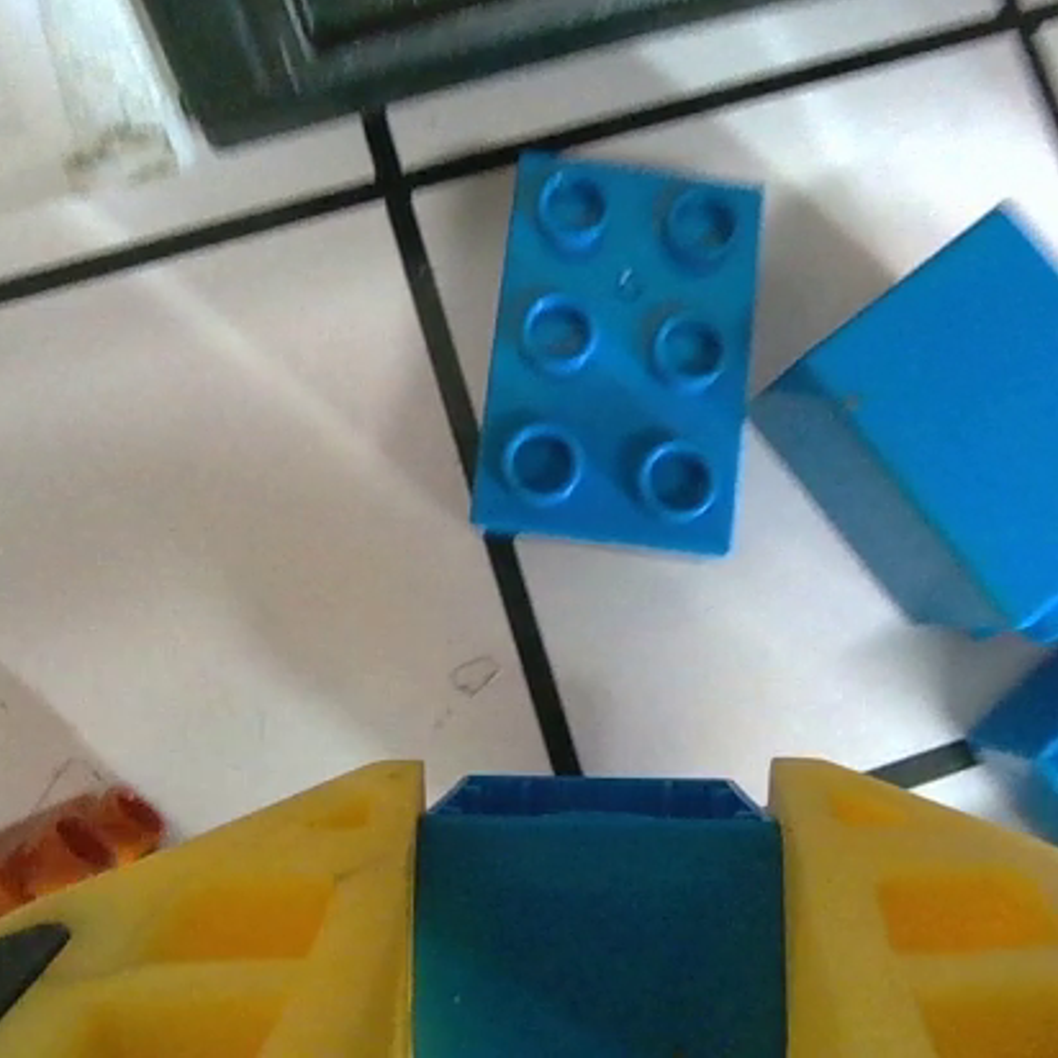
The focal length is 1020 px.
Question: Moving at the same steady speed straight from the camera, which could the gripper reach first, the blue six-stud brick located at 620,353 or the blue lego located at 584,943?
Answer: The blue lego

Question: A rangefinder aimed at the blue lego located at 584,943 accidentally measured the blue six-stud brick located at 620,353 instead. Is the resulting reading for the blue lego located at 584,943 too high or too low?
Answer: Too high

